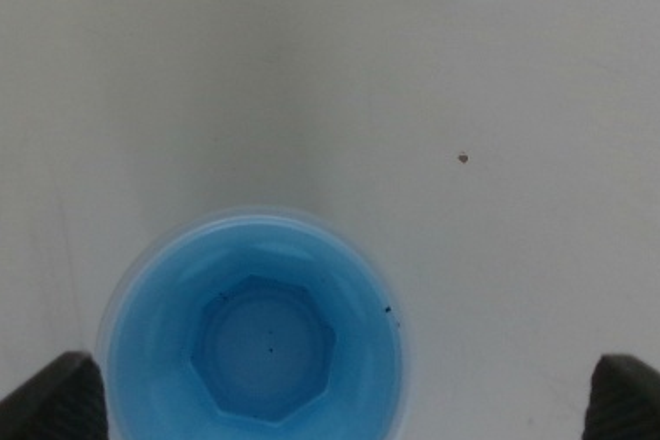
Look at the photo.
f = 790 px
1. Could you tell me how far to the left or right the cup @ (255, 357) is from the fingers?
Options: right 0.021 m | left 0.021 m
left 0.021 m
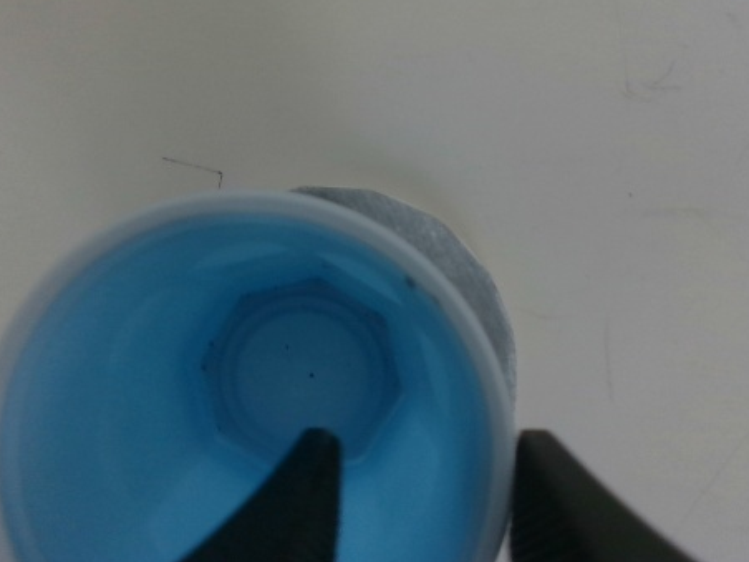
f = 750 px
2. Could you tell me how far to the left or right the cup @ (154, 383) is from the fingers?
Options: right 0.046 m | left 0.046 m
left 0.046 m
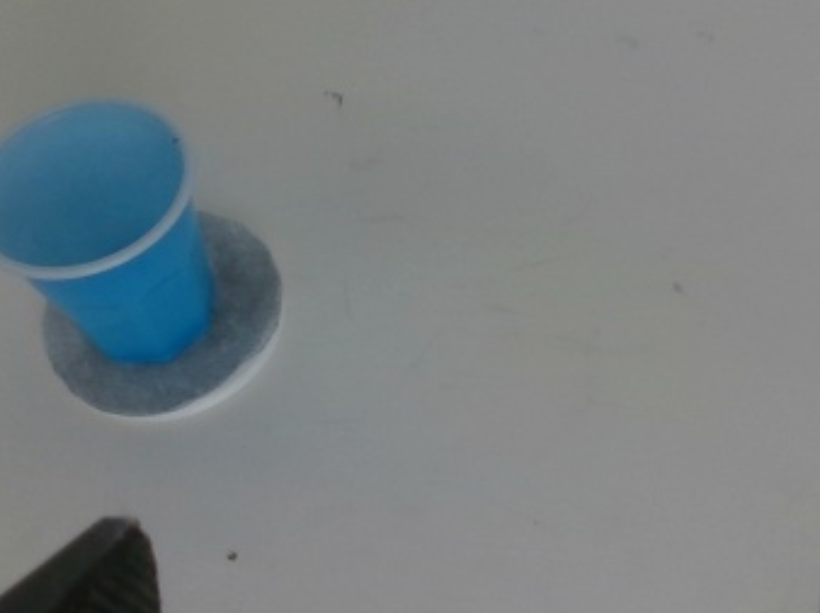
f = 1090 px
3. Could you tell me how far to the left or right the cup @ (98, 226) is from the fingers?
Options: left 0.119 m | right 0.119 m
left 0.119 m
